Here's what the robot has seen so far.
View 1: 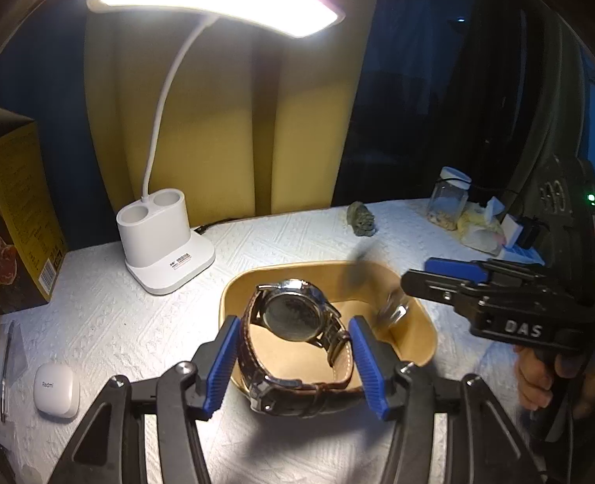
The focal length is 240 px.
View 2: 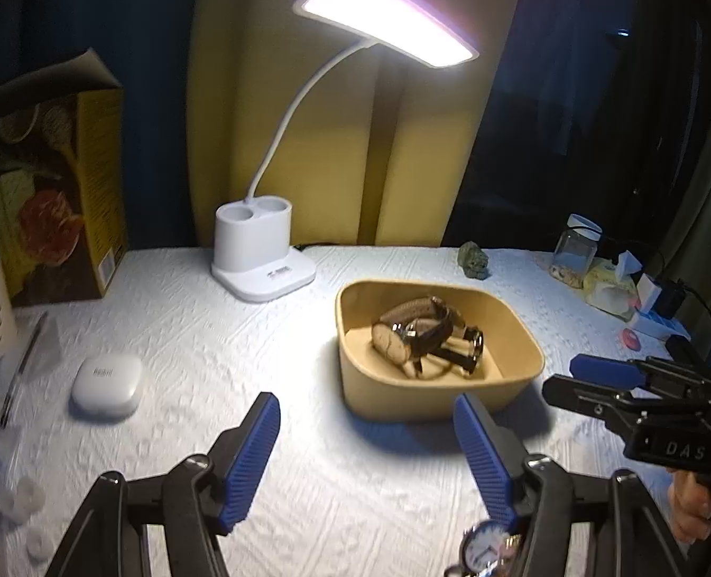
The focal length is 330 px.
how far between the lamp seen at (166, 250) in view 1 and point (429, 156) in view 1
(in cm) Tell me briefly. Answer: It comes to 94.1 cm.
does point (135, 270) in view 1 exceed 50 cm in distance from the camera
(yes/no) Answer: no
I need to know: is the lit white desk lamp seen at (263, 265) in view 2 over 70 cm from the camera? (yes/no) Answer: no
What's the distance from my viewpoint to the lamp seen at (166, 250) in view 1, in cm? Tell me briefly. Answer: Roughly 25.8 cm.
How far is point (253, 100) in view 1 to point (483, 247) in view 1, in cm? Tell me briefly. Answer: Straight line: 47.1 cm.
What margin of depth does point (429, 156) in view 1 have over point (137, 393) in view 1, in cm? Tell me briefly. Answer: My estimate is 74.9 cm.
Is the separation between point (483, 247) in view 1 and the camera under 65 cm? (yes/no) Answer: yes
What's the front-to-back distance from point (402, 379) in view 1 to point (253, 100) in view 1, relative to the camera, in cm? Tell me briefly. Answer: 21.5 cm behind.
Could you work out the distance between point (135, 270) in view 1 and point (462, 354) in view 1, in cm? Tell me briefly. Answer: My estimate is 39.1 cm.
